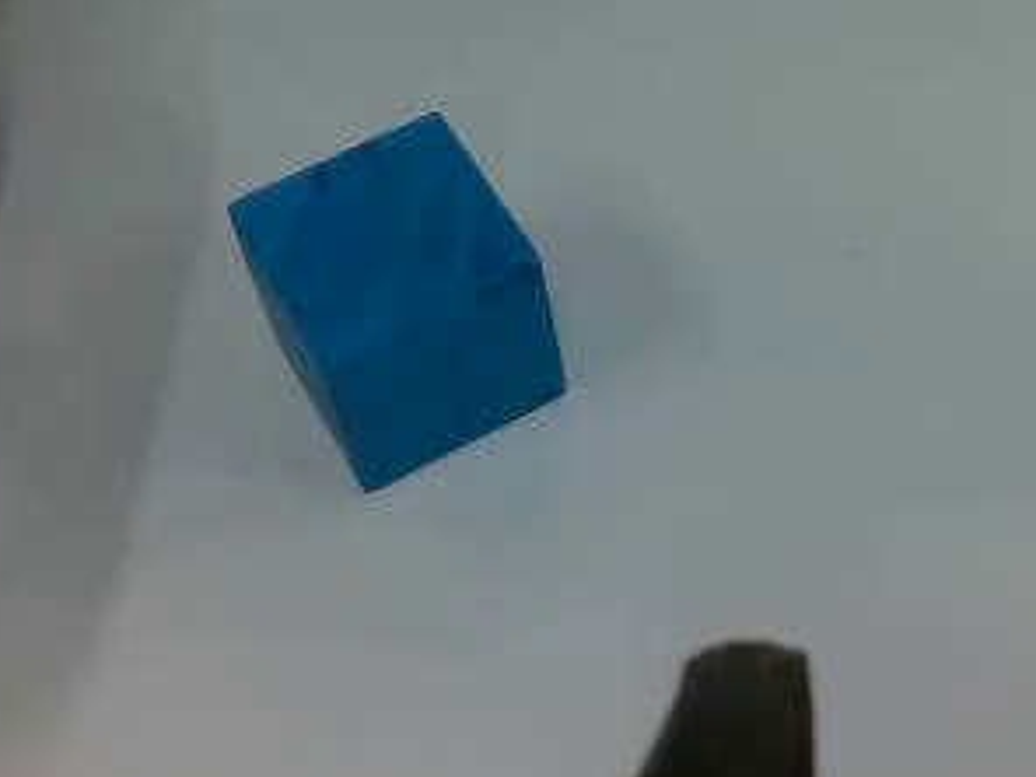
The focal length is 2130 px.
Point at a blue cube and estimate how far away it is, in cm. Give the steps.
Position in the image: (400, 274)
Edges: (336, 157), (478, 435)
Size in the image = √((478 − 336)² + (435 − 157)²) = 312 px
True size ≈ 6.6 cm
Distance = focal length × true size / size in the image = 2130 × 6.6 / 312 = 45.1 cm
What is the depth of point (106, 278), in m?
0.49
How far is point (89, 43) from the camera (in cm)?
54.1
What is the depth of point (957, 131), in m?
0.51
